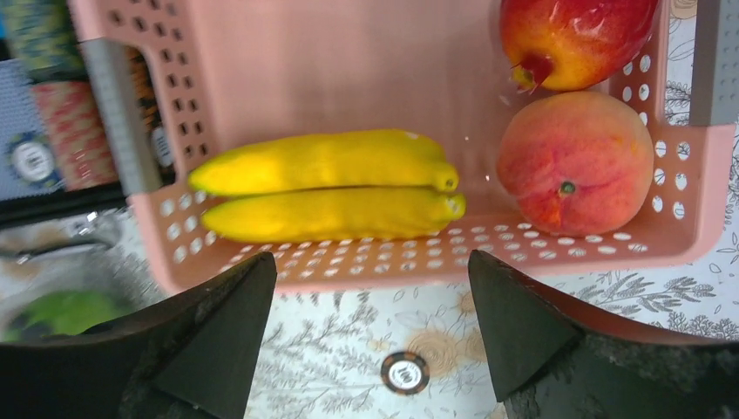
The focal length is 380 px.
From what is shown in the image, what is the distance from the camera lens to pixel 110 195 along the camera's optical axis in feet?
0.845

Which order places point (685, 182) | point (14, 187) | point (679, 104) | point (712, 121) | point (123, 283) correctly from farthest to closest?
1. point (123, 283)
2. point (14, 187)
3. point (679, 104)
4. point (685, 182)
5. point (712, 121)

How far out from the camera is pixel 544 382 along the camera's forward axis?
84mm

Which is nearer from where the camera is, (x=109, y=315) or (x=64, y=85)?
(x=64, y=85)

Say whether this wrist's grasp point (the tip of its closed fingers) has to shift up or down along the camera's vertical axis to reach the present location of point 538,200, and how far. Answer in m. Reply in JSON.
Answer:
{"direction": "up", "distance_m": 0.026}

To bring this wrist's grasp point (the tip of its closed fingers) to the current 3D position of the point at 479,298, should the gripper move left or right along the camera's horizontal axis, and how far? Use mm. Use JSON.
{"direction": "right", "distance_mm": 39}

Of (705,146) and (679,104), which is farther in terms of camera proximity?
(679,104)

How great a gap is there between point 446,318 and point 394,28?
8.33 inches

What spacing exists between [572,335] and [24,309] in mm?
438

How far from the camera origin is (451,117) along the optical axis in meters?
0.252

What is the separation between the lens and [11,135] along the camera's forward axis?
0.267 meters

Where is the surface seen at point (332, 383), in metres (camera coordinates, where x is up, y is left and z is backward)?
(-0.145, 0.035, -0.321)

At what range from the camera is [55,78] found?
0.783ft

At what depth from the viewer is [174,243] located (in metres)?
0.223

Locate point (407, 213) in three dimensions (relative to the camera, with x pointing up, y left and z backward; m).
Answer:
(0.000, -0.020, -0.226)

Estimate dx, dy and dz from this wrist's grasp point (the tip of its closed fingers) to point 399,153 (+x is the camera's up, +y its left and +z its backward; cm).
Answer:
(5.3, -1.6, -6.8)

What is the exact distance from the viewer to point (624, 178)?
0.589 ft

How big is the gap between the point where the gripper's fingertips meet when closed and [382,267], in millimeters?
67

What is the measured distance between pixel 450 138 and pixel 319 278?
5.02 inches

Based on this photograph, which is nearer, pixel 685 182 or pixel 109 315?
pixel 685 182

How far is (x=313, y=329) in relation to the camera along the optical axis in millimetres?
309

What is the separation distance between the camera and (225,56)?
0.260 m

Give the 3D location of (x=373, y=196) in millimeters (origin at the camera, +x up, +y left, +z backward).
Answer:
(11, 0, -236)

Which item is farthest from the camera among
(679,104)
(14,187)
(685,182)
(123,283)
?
(123,283)

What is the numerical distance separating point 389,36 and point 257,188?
13.0 cm

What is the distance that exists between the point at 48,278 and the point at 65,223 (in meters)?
0.059

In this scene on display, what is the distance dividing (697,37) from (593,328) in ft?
0.547
